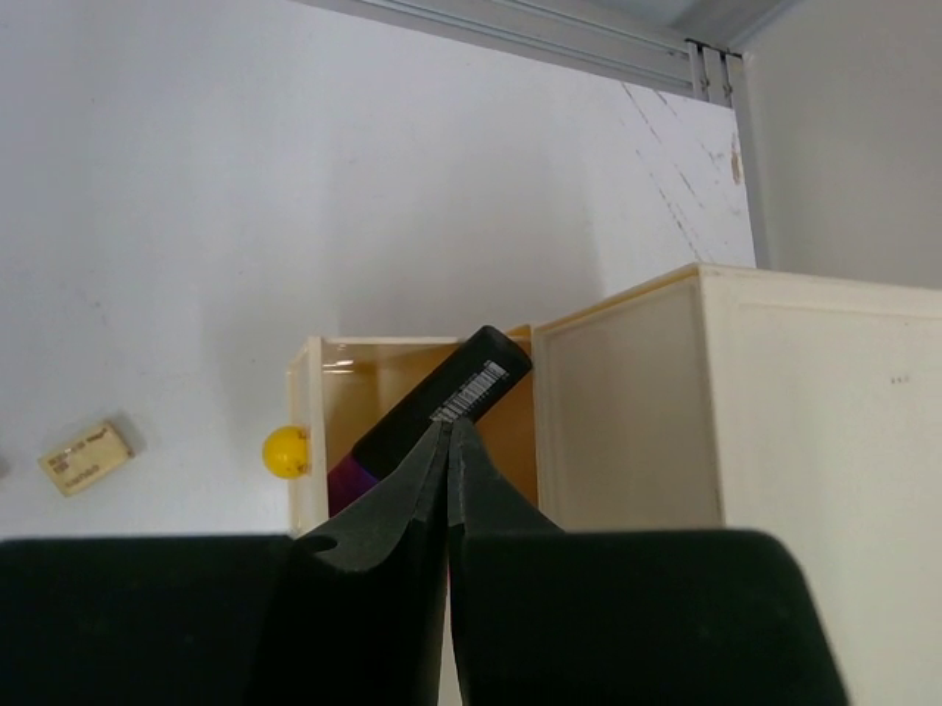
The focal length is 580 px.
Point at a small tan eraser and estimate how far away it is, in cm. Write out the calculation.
Pixel: (96, 452)
Opposite edges: (74, 439), (98, 478)
Size in pixels = √((98 − 74)² + (478 − 439)²) = 46 px
Actual size ≈ 2.1 cm
Distance = focal length × actual size ÷ size in pixels = 580 × 2.1 ÷ 46 = 26.5 cm
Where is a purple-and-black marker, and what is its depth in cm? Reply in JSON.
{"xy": [489, 364], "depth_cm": 20.1}
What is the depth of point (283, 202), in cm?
34.0
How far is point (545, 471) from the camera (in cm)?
20.0
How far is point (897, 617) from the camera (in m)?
0.151
